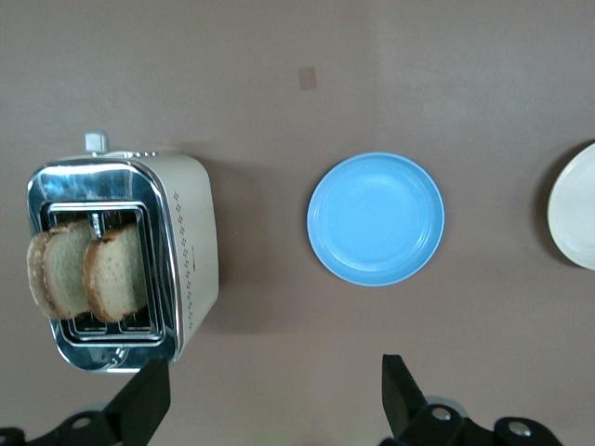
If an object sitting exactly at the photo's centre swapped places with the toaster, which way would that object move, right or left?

left

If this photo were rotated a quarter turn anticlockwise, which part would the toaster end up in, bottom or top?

bottom

